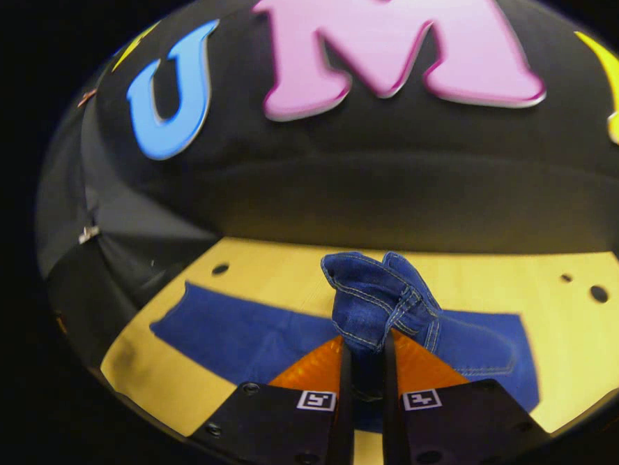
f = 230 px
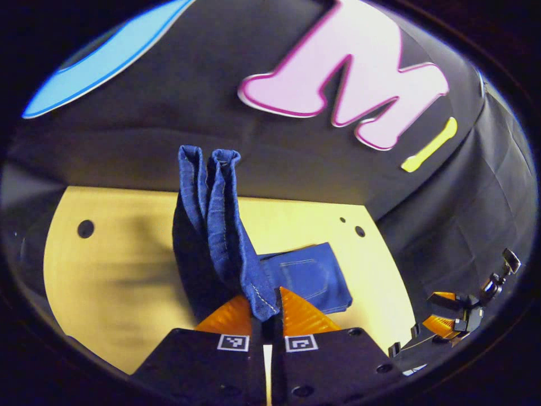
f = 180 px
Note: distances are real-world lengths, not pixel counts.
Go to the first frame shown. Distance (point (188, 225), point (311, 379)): 878 mm.
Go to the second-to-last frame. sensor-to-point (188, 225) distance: 798 mm.
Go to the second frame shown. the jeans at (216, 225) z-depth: 105 mm.
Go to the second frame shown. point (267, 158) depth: 284 mm.
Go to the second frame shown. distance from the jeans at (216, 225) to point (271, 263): 315 mm.
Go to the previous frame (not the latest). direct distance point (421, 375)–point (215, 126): 727 mm.
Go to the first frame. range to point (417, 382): 58 mm.
